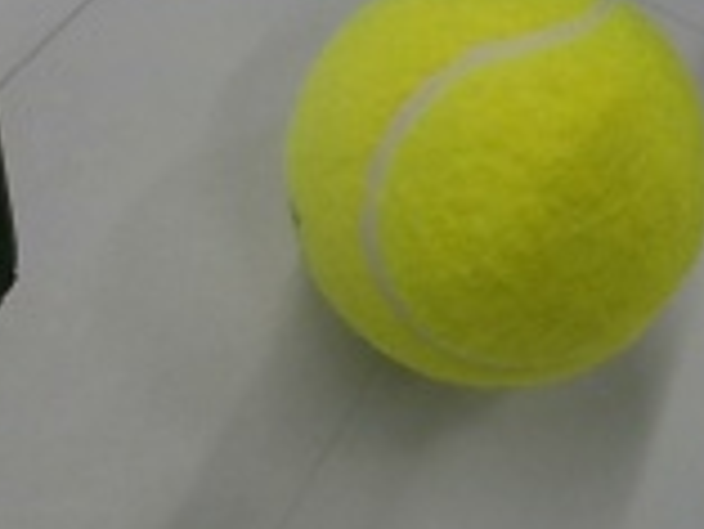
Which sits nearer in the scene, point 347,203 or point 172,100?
point 347,203

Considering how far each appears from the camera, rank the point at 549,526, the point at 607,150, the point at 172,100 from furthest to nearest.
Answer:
the point at 172,100 → the point at 549,526 → the point at 607,150

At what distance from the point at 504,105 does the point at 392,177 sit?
0.70 inches

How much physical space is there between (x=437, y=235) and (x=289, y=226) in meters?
0.062

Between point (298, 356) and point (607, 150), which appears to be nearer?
point (607, 150)

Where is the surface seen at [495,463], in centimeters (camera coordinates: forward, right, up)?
(17.0, 2.5, -3.4)

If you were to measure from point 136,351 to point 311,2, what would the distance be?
0.090 m

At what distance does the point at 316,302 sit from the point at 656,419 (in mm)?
65

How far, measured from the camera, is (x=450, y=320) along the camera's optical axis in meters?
0.135

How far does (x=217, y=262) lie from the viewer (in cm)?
18.1

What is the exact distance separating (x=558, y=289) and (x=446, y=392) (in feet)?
0.163

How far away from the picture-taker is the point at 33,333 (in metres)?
0.170

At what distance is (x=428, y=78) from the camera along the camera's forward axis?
0.130 meters

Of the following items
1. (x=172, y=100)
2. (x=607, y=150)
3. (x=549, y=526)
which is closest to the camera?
(x=607, y=150)

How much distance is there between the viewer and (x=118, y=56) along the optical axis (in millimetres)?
200

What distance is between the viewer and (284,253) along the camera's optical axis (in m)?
0.184

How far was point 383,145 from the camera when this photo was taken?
0.132 meters

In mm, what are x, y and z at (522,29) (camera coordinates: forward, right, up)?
(132, 24, 33)

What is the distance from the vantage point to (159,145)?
0.191 metres

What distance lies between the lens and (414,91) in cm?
13.1

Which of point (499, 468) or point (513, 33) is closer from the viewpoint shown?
point (513, 33)

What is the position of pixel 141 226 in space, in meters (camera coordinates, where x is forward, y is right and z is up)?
(0.182, -0.039, 0.007)
